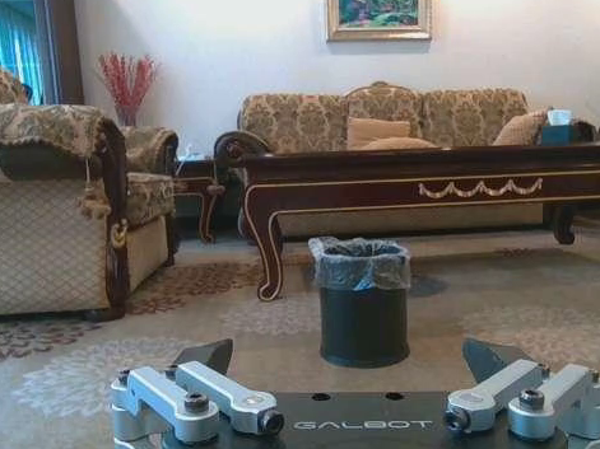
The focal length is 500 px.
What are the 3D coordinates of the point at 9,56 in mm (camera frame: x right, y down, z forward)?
(-1912, -1108, 3386)

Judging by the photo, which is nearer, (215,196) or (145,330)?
(145,330)

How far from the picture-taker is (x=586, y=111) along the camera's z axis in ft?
12.870

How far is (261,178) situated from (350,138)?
1867mm

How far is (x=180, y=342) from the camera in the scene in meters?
1.412

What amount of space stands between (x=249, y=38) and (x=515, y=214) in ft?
7.464

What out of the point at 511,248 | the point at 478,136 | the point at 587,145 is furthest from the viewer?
the point at 478,136

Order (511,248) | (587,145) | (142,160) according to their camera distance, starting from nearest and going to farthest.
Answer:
(587,145) < (142,160) < (511,248)

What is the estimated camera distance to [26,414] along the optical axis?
1029 mm

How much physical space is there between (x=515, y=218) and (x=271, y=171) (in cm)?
193.7

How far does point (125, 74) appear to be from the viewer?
360.2cm

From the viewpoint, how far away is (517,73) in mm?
3872

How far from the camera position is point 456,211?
3.011 m

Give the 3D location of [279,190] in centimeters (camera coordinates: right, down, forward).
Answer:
(-6.9, -11.8, 174.5)

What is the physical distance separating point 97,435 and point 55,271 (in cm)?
78.2

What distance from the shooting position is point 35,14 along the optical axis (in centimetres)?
332.2

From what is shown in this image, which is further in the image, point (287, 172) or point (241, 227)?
point (241, 227)

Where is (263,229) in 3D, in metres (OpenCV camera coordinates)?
(-0.127, 0.019, 1.755)

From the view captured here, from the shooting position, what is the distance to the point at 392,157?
5.661 ft

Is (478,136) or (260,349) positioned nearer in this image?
(260,349)

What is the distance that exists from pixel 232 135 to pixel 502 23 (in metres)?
2.387

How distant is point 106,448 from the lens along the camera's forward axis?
87.4cm

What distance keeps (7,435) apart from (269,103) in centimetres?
289.3
